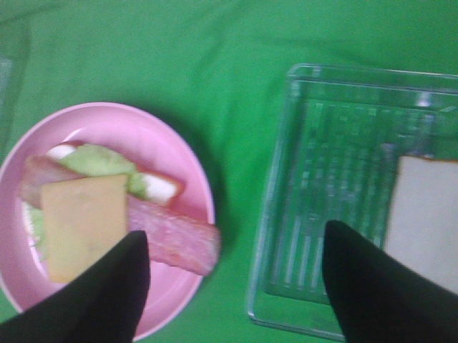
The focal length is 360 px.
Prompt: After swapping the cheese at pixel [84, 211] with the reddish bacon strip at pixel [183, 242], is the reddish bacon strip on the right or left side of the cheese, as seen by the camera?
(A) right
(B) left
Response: B

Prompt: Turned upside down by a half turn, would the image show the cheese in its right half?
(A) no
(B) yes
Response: B

